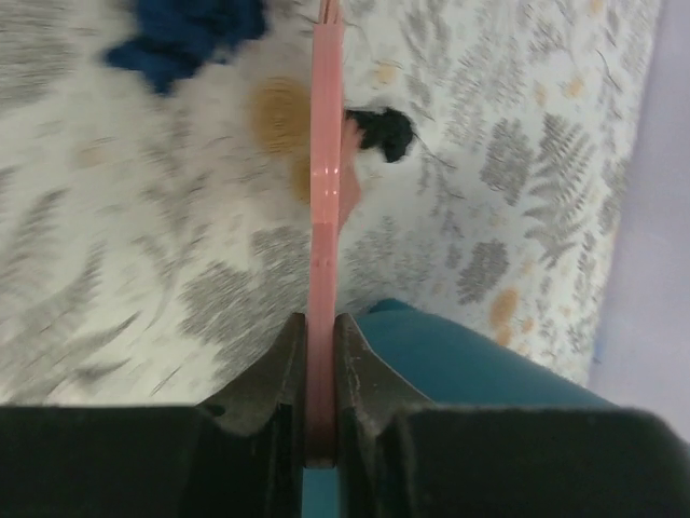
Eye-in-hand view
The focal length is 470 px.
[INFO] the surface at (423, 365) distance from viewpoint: 24cm.
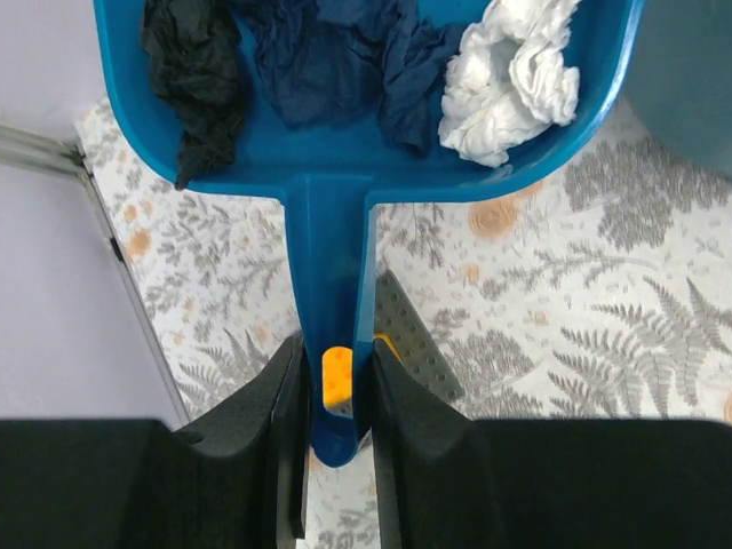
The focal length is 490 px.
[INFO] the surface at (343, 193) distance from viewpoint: 12cm.
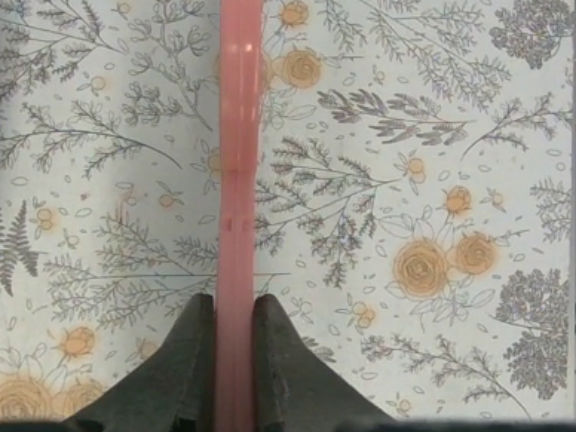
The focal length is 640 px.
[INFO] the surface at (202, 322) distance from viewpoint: 12cm.
